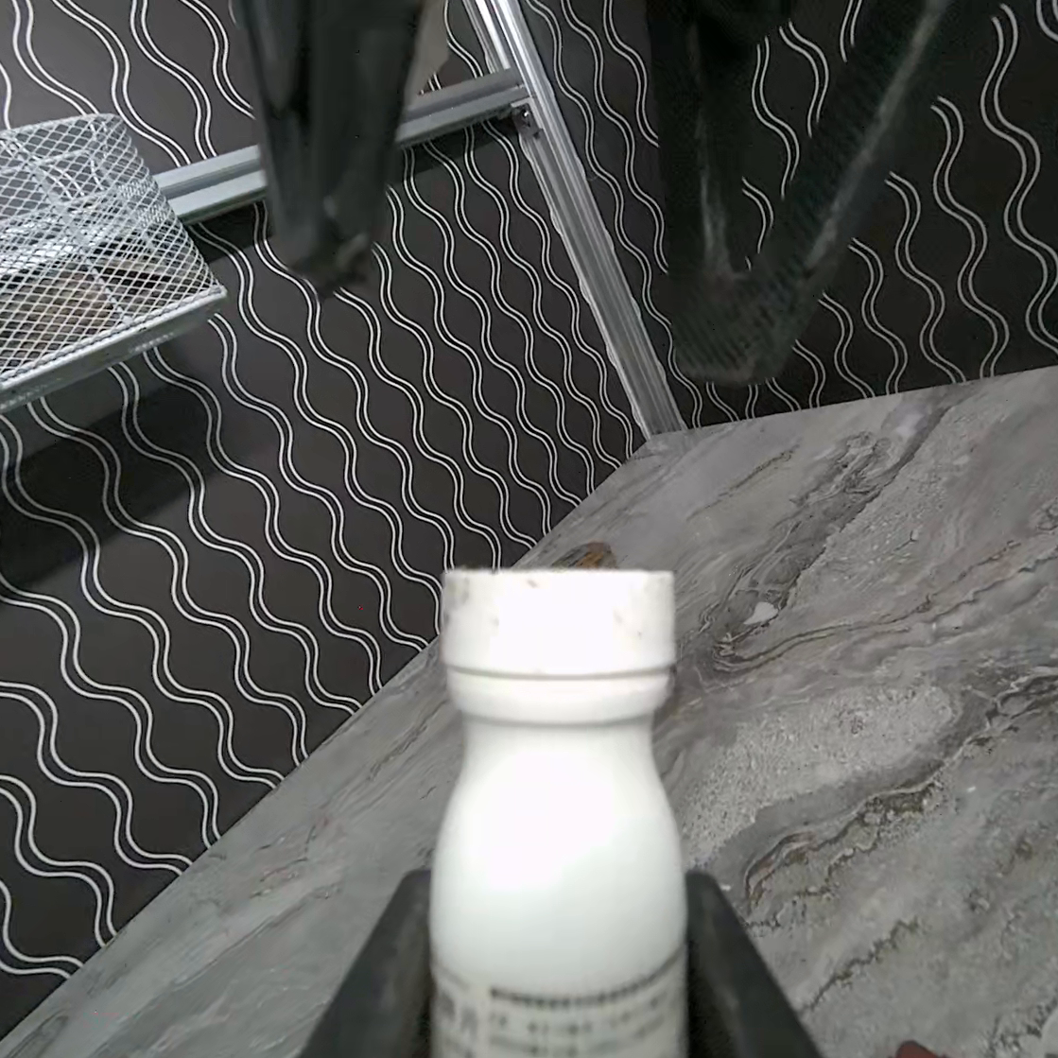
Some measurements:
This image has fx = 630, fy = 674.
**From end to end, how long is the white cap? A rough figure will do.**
roughly 3 centimetres

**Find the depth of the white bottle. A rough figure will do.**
roughly 7 centimetres

